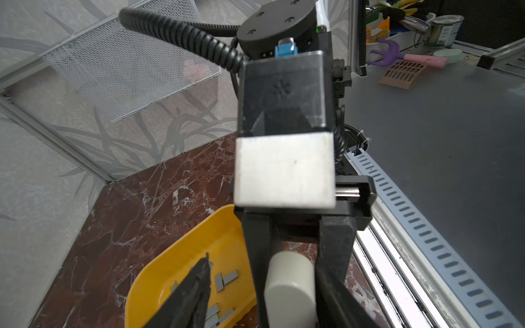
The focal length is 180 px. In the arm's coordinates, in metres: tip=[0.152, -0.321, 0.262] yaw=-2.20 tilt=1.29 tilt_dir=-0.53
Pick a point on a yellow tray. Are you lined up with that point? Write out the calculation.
Yellow tray: pixel (216, 237)
Going straight down, the gripper lands at: (270, 280)
Offset right in the picture ≈ -0.183 m
Offset up in the picture ≈ 0.151 m
Picture right, in the arm's axes = (cos(yaw), sin(yaw)) = (cos(-2.20), sin(-2.20)) = (-0.589, -0.808)
Picture up, in the arm's axes = (-sin(yaw), cos(yaw)) = (0.808, -0.589)
Move = offset right · picture right + offset up · picture up = -0.183 · (-0.589, -0.808) + 0.151 · (0.808, -0.589) = (0.230, 0.059) m
New position = tip + move = (0.152, -0.321) + (0.230, 0.059) = (0.382, -0.262) m
Distance to move = √(0.230² + 0.059²) = 0.237 m
Lined up (within 0.02 m)? 0.237 ≥ 0.02, so no
